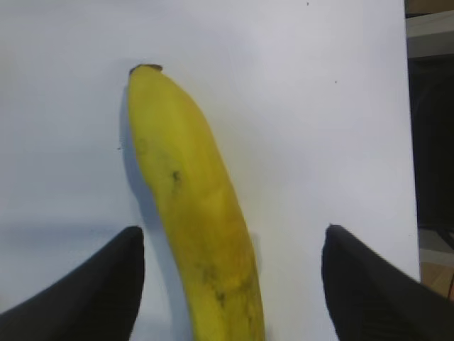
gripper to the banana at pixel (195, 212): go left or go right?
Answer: left
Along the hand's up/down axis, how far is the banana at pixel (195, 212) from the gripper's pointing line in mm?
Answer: up by 9
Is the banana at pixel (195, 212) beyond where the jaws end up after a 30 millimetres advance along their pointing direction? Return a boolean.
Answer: false
